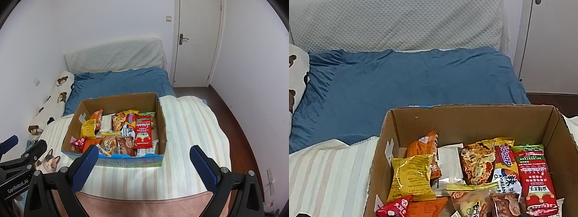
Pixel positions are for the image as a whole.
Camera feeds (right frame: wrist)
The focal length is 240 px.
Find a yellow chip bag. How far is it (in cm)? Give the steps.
Location: (413, 177)
Edges: (409, 157), (411, 195)
Span in pixels = sqrt((411 - 409)**2 + (195 - 157)**2) = 38 px
Real span ~ 6.5 cm
Depth = focal length * real span / span in pixels = 240 * 6.5 / 38 = 41.1 cm
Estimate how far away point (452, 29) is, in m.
1.397
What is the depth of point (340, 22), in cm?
136.5
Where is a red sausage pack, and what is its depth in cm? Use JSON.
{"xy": [537, 186], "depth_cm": 36.2}
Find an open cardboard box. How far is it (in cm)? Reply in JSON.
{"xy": [572, 149], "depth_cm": 34.4}
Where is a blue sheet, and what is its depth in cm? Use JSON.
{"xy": [411, 87], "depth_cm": 116.4}
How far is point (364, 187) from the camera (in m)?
0.451
